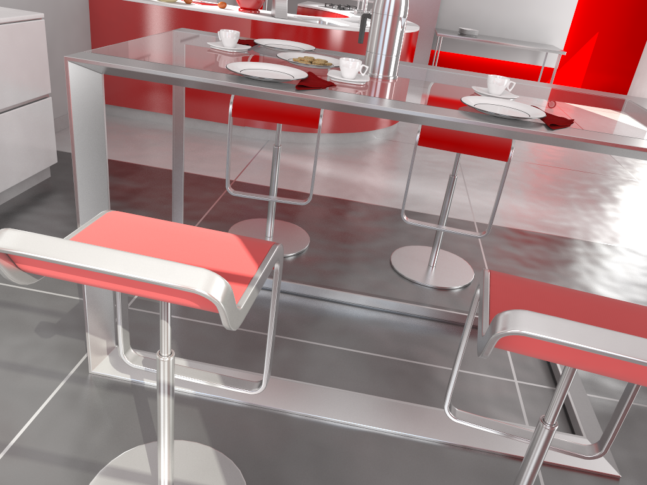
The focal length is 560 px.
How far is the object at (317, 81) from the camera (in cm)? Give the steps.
Endpoints: (295, 86), (334, 84)
True size ≈ 10.2 cm
Apparent size = sqrt((334 - 295)^2 + (86 - 84)^2) = 39 px
Distance = focal length * true size / apparent size = 560 * 10.2 / 39 = 146.5 cm
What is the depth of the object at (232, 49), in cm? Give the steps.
Endpoints: (207, 43), (250, 48)
True size ≈ 13.8 cm
Apparent size = sqrt((250 - 207)^2 + (48 - 43)^2) = 43 px
Distance = focal length * true size / apparent size = 560 * 13.8 / 43 = 179.7 cm
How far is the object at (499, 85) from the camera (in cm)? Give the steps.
Endpoints: (487, 84), (515, 84)
True size ≈ 8.1 cm
Apparent size = 515 - 487 = 28 px
Distance = focal length * true size / apparent size = 560 * 8.1 / 28 = 162.0 cm
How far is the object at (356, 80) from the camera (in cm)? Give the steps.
Endpoints: (327, 74), (369, 80)
True size ≈ 11.8 cm
Apparent size = sqrt((369 - 327)^2 + (80 - 74)^2) = 42 px
Distance = focal length * true size / apparent size = 560 * 11.8 / 42 = 157.3 cm
